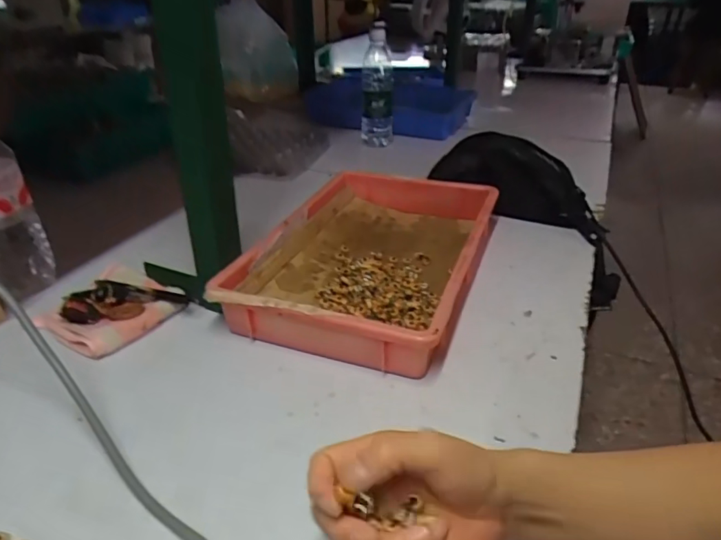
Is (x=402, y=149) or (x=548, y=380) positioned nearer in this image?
(x=548, y=380)

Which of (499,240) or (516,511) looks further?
(499,240)

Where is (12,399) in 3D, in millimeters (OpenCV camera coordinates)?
(-323, 121, 475)

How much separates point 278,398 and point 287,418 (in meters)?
0.024

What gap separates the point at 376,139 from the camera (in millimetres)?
1107

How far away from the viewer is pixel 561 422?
445mm

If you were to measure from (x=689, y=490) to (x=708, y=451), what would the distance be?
4.2cm

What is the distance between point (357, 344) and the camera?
1.592 ft

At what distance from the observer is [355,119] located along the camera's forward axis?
1.230 meters

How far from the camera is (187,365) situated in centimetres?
51.1

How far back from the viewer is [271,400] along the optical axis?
1.553 feet

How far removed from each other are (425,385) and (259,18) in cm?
116.3

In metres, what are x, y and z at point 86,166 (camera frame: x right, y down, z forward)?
(-0.577, -0.218, 1.075)

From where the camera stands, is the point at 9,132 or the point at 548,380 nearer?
the point at 548,380

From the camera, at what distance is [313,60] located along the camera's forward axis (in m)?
1.782

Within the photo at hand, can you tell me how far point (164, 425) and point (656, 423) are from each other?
4.547ft

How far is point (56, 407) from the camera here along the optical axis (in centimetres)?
45.6

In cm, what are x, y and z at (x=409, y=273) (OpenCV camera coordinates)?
(6.0, 0.4, 63.0)

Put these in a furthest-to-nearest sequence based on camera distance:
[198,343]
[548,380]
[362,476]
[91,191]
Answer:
[91,191], [198,343], [548,380], [362,476]

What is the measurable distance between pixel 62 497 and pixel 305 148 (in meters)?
0.778

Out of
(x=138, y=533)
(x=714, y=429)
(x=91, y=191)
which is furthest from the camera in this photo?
(x=714, y=429)

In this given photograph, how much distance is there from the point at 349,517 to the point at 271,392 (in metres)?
0.221

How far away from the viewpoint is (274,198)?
982mm
